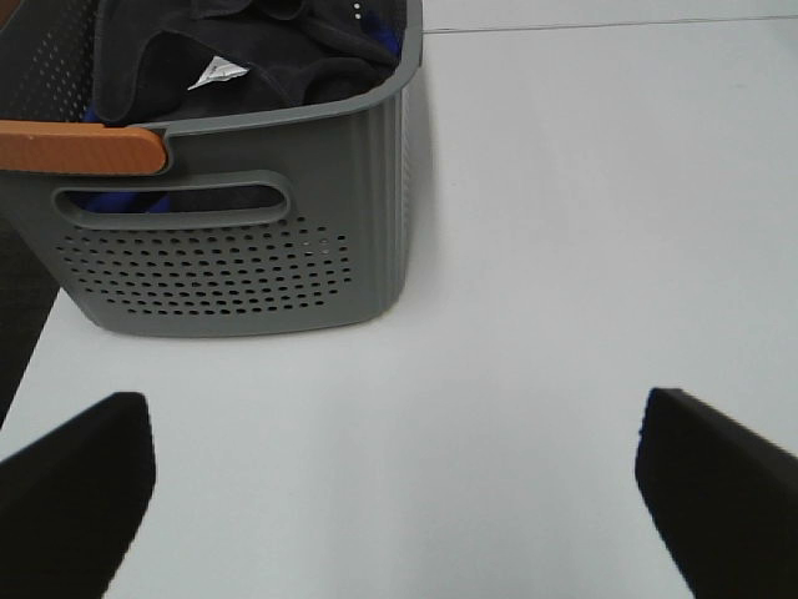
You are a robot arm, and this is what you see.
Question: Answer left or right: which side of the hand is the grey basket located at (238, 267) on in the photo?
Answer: left

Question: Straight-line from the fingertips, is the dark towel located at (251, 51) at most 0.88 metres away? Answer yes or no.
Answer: yes

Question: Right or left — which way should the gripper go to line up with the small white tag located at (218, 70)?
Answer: left

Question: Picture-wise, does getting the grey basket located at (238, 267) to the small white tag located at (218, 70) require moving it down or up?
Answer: up

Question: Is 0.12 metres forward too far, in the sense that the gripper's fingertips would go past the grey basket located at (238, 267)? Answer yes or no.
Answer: no

